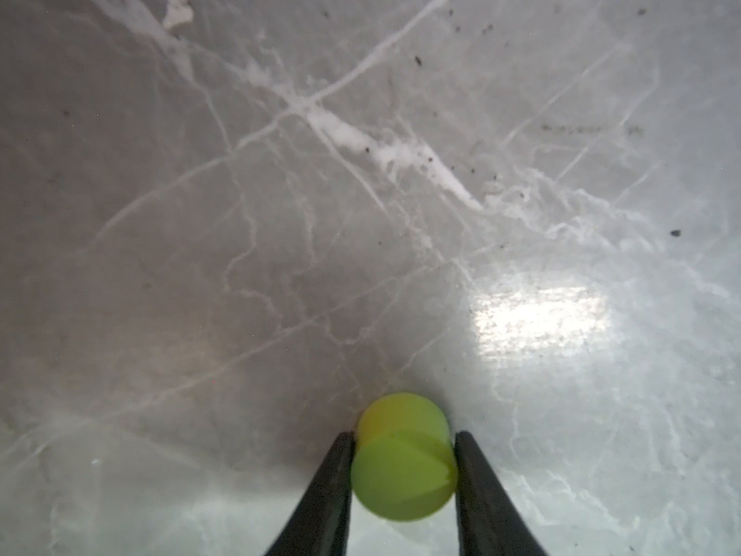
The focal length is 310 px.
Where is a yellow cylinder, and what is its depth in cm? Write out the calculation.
Location: (405, 460)
Edge pixels: (352, 465), (452, 448)
Size in the image = sqrt((452 - 352)**2 + (465 - 448)**2) = 101 px
Actual size ~ 2.7 cm
Depth = focal length * actual size / size in the image = 310 * 2.7 / 101 = 8.3 cm
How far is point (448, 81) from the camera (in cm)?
7.9
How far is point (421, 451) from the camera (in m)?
0.081
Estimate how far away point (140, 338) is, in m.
0.092
